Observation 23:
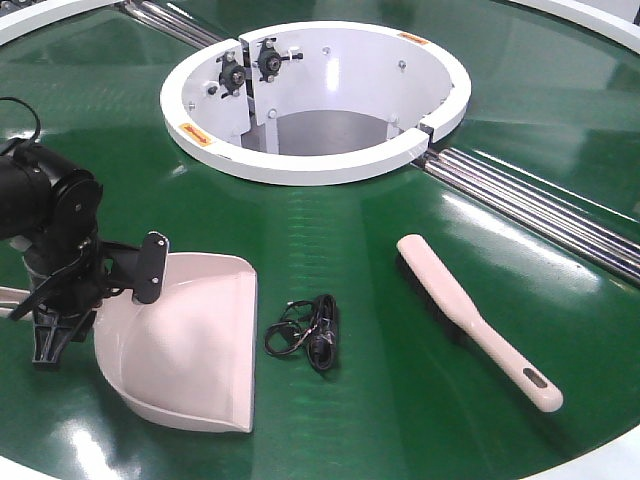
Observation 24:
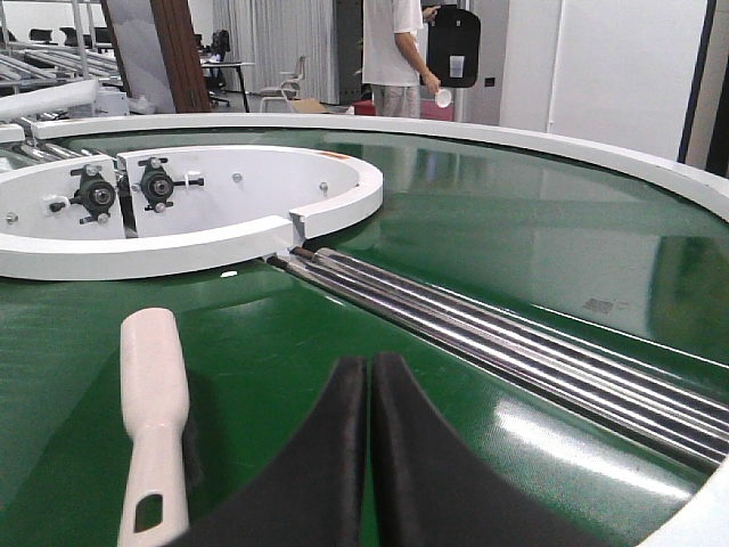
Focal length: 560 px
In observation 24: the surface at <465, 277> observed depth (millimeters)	639
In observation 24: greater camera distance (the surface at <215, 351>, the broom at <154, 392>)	surface at <215, 351>
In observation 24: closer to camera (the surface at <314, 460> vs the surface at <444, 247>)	surface at <314, 460>
